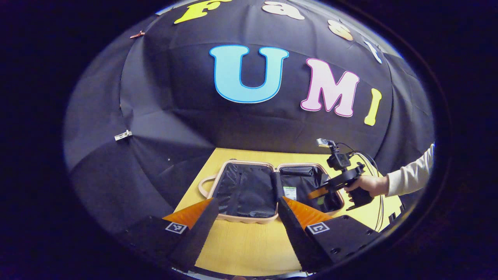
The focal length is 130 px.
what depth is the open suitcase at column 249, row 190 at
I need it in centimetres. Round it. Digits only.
42
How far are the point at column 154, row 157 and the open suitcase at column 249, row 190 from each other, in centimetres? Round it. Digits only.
50
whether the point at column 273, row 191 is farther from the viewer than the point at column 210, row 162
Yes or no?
No.
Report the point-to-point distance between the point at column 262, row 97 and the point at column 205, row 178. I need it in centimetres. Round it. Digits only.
47
